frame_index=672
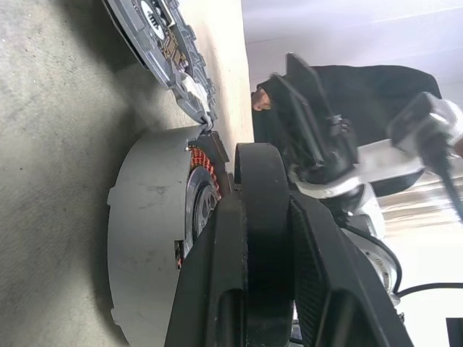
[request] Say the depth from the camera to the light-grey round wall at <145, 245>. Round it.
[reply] The camera is 9 centimetres from the light-grey round wall at <145, 245>.
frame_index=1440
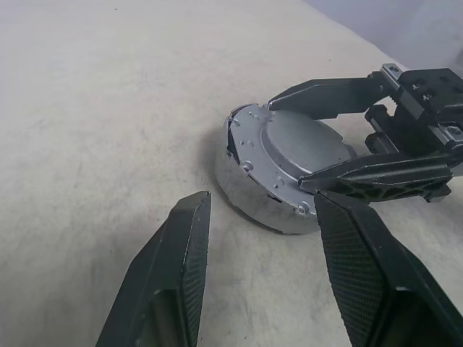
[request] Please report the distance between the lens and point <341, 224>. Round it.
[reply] 8 centimetres.
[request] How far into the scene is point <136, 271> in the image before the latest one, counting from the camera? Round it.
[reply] 9 centimetres.
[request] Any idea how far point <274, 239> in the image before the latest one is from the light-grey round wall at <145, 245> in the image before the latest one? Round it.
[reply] Straight line: 4 centimetres.
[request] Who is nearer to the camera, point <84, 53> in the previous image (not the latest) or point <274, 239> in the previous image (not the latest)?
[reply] I'd say point <274, 239> in the previous image (not the latest).
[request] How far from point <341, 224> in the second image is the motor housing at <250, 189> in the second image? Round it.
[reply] 7 centimetres or so.
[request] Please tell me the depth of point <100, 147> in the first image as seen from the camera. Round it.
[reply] It's roughly 10 centimetres from the lens.
